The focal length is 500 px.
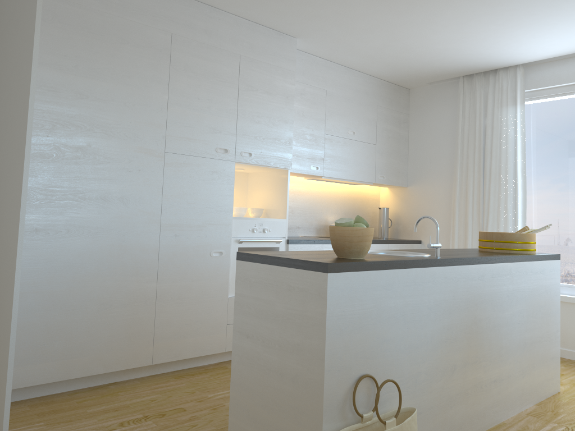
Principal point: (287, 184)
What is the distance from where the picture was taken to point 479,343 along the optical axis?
2713 millimetres

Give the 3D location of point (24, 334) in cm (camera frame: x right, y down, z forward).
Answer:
(-150, 86, 284)

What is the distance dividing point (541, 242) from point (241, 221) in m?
2.88

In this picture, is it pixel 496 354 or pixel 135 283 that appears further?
pixel 135 283

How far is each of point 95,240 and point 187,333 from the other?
3.17 ft

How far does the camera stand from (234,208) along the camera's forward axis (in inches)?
166

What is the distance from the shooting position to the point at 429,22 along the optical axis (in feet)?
12.8

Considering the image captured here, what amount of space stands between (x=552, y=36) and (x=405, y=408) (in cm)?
335

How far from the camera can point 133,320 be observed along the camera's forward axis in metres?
3.28

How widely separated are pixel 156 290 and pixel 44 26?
1.81m

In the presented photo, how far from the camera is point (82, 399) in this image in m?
2.94

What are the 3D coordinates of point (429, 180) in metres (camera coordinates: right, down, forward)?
(1.59, -0.04, 5.54)

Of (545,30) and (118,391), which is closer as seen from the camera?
(118,391)

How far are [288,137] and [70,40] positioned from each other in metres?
1.86

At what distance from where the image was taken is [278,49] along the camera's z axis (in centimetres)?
419

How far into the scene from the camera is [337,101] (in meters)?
4.98

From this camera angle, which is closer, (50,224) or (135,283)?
(50,224)

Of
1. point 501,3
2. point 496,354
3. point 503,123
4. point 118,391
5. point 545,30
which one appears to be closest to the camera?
point 496,354

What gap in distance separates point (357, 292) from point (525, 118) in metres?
3.68

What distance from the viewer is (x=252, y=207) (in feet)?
15.1

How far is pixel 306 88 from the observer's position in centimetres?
469

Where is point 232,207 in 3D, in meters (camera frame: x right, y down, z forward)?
(-0.43, 0.18, 3.84)

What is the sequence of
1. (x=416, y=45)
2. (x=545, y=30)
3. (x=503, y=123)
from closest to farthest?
(x=545, y=30), (x=416, y=45), (x=503, y=123)
